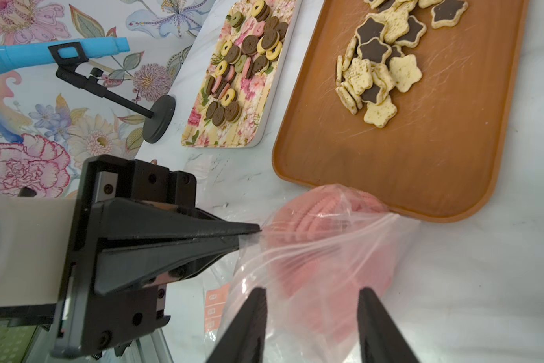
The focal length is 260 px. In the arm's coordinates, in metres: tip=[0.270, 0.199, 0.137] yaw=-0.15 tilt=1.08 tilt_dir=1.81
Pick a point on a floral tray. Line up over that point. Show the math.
Floral tray: at (237, 133)
Where the gripper would land: (417, 308)
Gap right in the picture ≈ -0.223 m
Gap up in the picture ≈ 0.214 m
Picture right, in the arm's axes = (cos(yaw), sin(yaw)) = (cos(-0.15), sin(-0.15)) = (0.989, -0.149)
Picture up, in the arm's axes = (-sin(yaw), cos(yaw)) = (0.149, 0.989)
Move = gap right * picture right + gap up * picture up = -0.223 * (0.989, -0.149) + 0.214 * (0.149, 0.989) = (-0.189, 0.245) m
Goal = tip + move = (0.270, 0.199) + (-0.189, 0.245) = (0.081, 0.444) m
Length of the move = sqrt((-0.189)^2 + 0.245^2) = 0.309 m
Lined up already (within 0.02 m)? 0.309 >= 0.02, so no
